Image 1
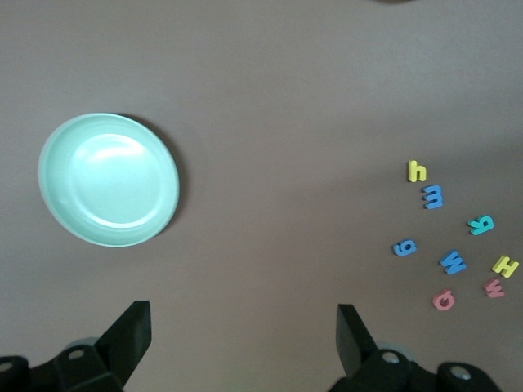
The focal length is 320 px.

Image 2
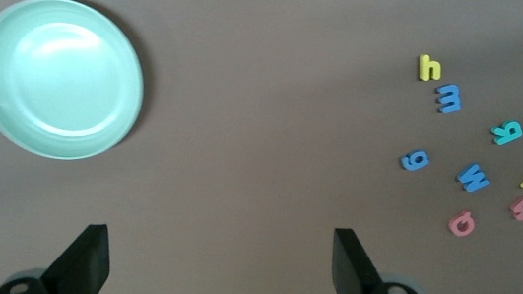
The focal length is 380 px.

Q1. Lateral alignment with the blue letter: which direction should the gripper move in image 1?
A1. Right

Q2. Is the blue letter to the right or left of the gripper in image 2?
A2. Right

